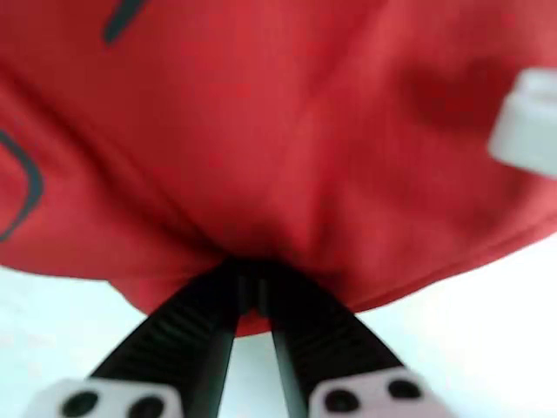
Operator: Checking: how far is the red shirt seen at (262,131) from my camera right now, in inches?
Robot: 4.1 in
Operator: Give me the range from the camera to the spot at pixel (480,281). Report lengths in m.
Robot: 0.133 m
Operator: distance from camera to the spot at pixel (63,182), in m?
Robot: 0.110 m
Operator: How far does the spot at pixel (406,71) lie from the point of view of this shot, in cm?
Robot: 10.2 cm
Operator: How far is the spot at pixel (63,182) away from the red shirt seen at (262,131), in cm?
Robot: 5.7 cm
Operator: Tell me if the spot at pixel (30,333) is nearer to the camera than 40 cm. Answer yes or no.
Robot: Yes
